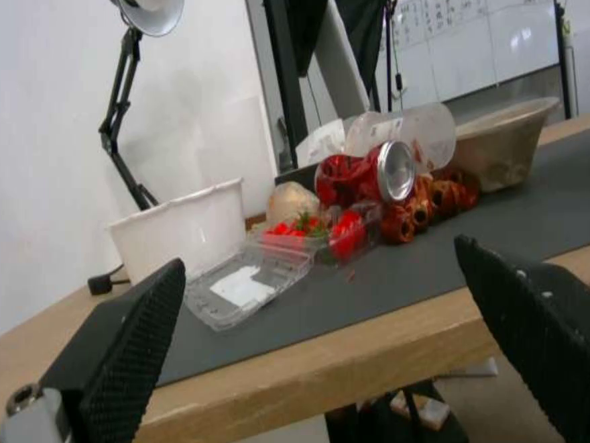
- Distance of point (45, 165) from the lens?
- Around 2.7 feet.
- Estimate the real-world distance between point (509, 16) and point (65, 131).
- Around 10.1 feet.
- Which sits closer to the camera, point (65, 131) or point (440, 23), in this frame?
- Point (65, 131).
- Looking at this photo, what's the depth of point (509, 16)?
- Around 8.5 feet.
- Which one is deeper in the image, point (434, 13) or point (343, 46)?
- Point (434, 13).
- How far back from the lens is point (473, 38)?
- Around 8.5 feet.
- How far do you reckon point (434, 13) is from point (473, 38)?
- Around 1.1 feet.
